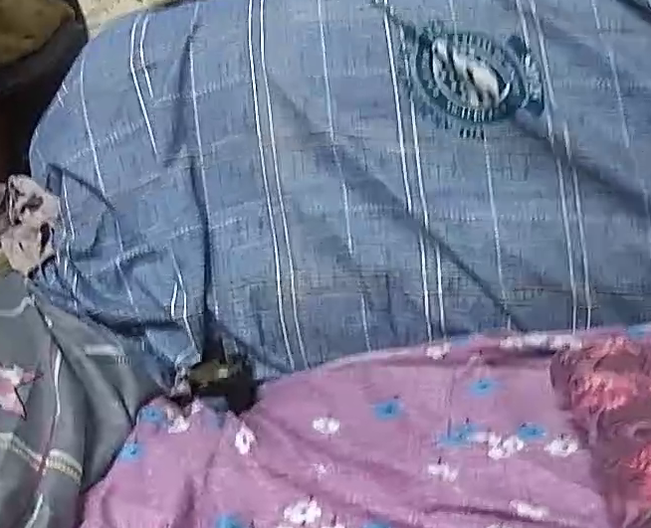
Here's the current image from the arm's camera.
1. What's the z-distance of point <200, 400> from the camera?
576 millimetres
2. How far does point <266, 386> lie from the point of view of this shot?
608 millimetres
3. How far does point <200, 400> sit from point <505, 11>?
505 millimetres
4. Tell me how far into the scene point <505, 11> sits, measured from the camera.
596 millimetres
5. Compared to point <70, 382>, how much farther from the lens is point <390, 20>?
91 millimetres
